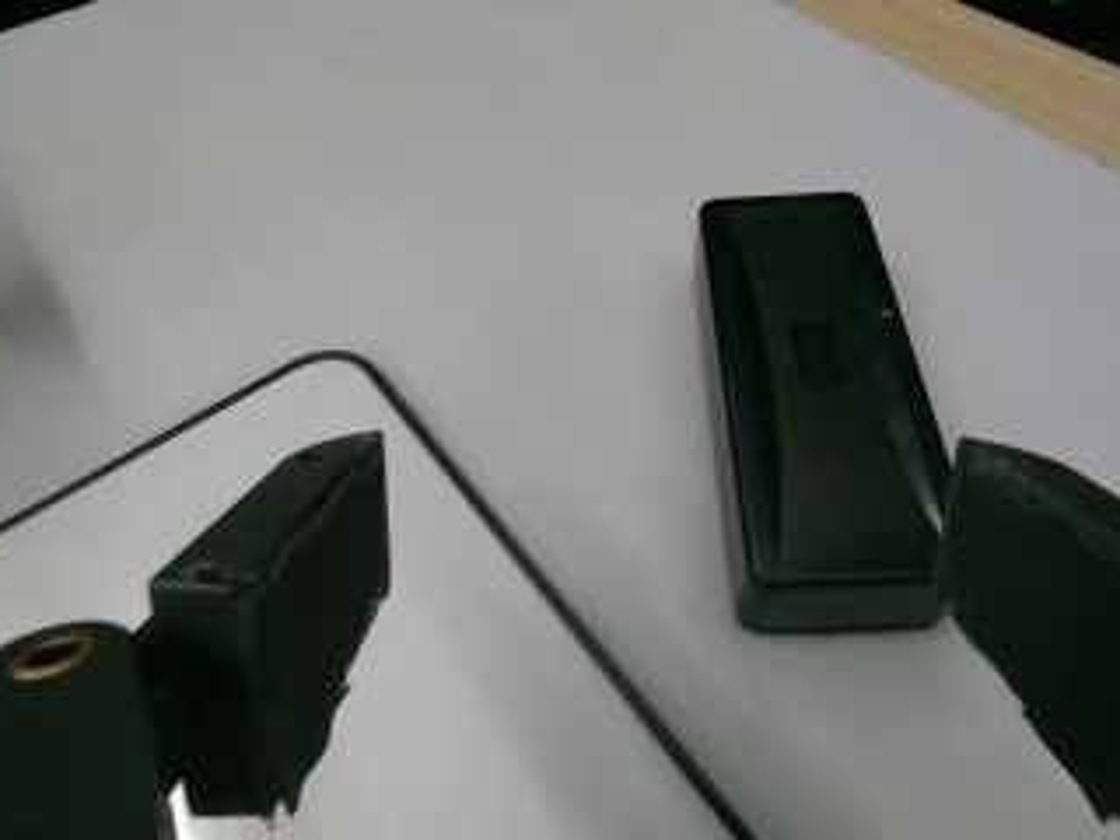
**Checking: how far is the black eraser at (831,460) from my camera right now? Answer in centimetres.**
Depth: 17.2 centimetres.

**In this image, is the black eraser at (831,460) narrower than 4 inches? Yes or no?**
Yes

